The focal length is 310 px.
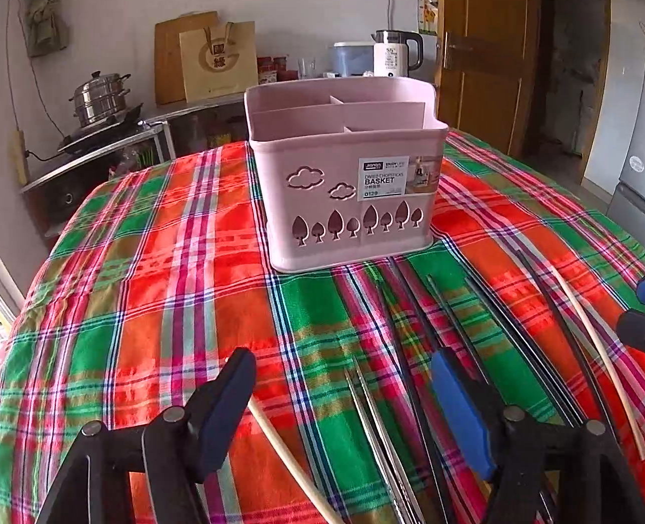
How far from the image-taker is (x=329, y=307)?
0.219 meters

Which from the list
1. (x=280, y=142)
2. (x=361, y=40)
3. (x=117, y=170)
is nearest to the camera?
(x=280, y=142)

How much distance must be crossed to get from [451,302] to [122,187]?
53.0 centimetres

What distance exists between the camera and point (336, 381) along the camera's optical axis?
0.174 m

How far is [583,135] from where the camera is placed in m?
2.495

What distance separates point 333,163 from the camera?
0.204 m

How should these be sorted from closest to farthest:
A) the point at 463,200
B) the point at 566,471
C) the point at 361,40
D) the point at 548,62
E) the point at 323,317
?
the point at 566,471 → the point at 323,317 → the point at 463,200 → the point at 361,40 → the point at 548,62

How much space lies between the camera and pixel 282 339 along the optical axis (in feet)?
0.657

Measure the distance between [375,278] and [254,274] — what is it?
0.097 metres

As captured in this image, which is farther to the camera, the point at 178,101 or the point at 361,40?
the point at 361,40

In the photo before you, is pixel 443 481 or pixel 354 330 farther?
pixel 354 330

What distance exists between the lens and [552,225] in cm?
28.3

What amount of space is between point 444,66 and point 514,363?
137.2 centimetres

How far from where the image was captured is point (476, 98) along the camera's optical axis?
1.244m

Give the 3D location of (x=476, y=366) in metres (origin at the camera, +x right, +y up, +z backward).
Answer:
(0.098, -0.067, -0.171)

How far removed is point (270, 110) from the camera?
0.246 m

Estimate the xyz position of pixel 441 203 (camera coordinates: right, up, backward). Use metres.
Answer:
(0.134, 0.067, -0.326)

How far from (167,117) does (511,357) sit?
118.8 cm

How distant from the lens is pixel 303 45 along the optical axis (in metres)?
1.268

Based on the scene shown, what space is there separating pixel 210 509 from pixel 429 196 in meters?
0.266

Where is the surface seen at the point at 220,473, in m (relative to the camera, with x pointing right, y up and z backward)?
(-0.057, -0.112, -0.130)

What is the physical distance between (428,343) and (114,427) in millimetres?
219

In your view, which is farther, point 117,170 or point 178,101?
point 178,101
